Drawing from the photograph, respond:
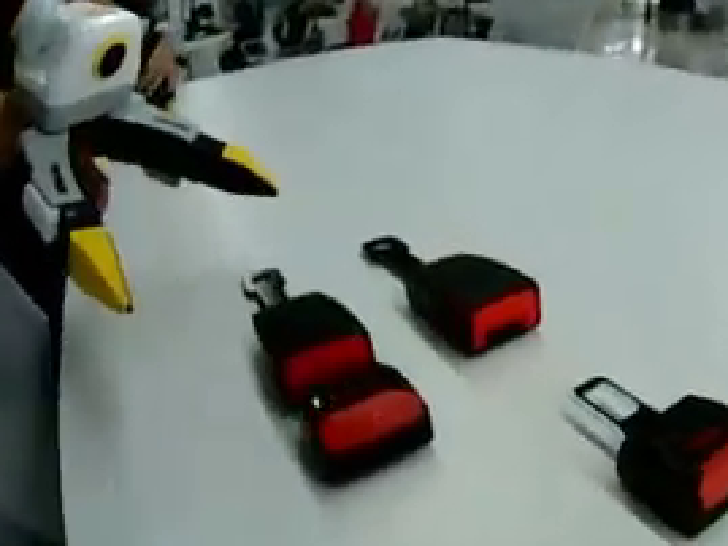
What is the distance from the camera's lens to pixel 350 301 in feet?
1.206

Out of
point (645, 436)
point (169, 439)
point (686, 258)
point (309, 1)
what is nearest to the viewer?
point (645, 436)

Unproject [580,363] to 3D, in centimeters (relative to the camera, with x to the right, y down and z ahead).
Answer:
(11.1, 4.7, 27.9)

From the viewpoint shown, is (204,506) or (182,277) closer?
(204,506)

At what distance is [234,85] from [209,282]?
104.0 centimetres

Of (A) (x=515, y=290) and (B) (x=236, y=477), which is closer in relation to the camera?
(B) (x=236, y=477)

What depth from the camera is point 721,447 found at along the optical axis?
0.175m

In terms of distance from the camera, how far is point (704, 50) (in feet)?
14.463

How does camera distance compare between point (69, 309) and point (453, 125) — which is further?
point (453, 125)

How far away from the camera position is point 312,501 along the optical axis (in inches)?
9.05

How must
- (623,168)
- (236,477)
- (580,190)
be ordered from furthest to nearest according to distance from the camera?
(623,168)
(580,190)
(236,477)

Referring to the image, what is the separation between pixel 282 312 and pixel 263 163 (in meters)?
0.402

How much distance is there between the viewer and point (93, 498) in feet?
0.799

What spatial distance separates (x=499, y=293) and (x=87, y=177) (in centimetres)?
25.2

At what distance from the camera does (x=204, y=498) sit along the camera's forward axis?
0.238 meters

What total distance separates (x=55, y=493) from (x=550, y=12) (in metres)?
1.665

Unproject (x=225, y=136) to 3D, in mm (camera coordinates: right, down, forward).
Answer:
(-216, -203, 840)

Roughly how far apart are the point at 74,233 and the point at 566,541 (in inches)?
10.56

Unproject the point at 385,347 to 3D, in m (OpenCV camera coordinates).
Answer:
(0.012, 0.041, 0.319)

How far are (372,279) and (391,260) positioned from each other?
1.9 cm

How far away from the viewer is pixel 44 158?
0.293 metres

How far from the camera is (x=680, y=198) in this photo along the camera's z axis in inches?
17.96

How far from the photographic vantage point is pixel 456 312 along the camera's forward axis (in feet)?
0.965
